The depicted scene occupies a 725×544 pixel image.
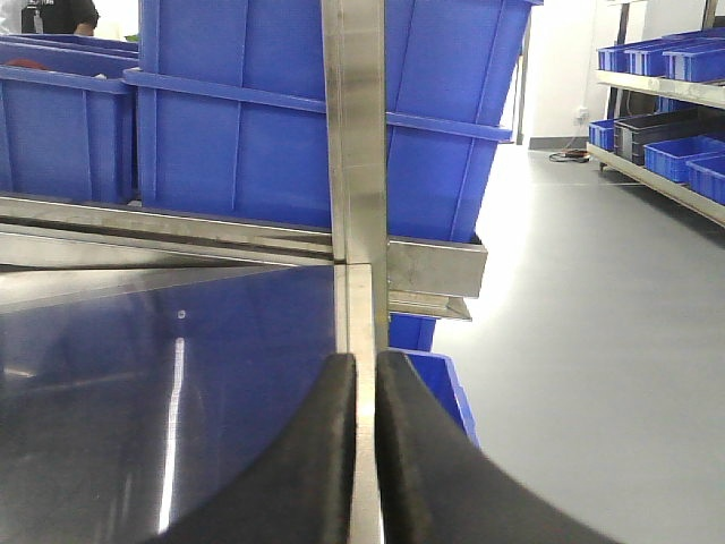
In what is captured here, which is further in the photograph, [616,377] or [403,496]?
[616,377]

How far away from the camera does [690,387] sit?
1735 mm

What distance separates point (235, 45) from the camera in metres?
0.670

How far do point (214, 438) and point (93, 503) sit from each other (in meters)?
0.078

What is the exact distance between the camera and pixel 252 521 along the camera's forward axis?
60 mm

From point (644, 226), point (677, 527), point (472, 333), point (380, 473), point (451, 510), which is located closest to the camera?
point (451, 510)

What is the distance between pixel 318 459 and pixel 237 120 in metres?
0.670

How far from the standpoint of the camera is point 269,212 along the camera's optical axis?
743 mm

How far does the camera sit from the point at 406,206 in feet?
2.424

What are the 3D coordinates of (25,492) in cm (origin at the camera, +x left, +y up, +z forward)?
(19.1, -13.5, 32.3)

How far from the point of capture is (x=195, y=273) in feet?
2.124

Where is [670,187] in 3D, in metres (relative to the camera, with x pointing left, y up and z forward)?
(-1.805, 0.402, 3.259)

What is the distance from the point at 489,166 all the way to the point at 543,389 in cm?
123.1

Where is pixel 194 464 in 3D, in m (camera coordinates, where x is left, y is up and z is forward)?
(0.101, -0.127, 0.345)

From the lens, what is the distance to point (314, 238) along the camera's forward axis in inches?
27.24

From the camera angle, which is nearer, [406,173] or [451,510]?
[451,510]

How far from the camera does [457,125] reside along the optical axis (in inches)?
27.03

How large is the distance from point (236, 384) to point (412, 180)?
0.395 m

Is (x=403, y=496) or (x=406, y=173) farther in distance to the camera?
(x=406, y=173)

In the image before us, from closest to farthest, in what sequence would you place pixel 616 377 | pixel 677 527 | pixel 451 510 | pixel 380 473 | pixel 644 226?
1. pixel 451 510
2. pixel 380 473
3. pixel 677 527
4. pixel 616 377
5. pixel 644 226

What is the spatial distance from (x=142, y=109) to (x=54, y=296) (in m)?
0.251

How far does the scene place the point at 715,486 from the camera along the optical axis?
1342mm

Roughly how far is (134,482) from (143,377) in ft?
0.379
